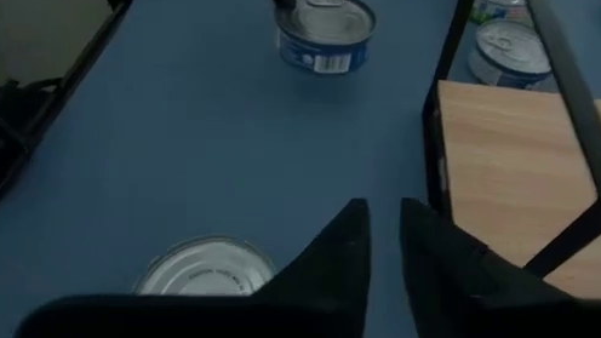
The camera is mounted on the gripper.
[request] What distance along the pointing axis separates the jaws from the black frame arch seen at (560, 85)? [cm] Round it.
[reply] 4 cm
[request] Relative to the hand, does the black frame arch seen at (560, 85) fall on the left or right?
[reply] Right
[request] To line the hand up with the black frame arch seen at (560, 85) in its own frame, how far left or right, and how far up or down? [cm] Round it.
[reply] Right: 6 cm, up: 3 cm
